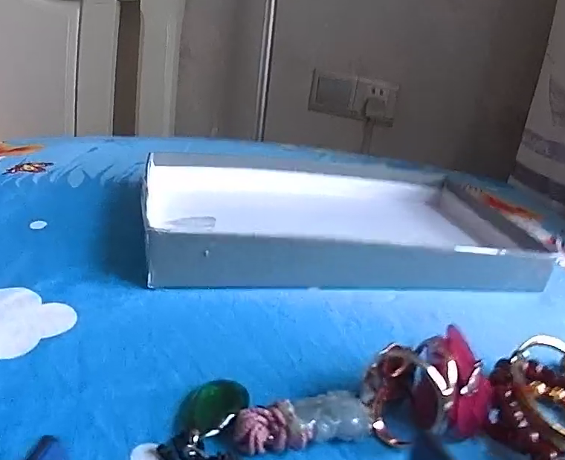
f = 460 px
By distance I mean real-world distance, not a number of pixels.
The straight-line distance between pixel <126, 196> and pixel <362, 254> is 8.0 inches.
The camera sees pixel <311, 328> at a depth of 8.9 inches.
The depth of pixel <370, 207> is 16.0 inches.
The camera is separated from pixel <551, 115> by 25.9 inches.
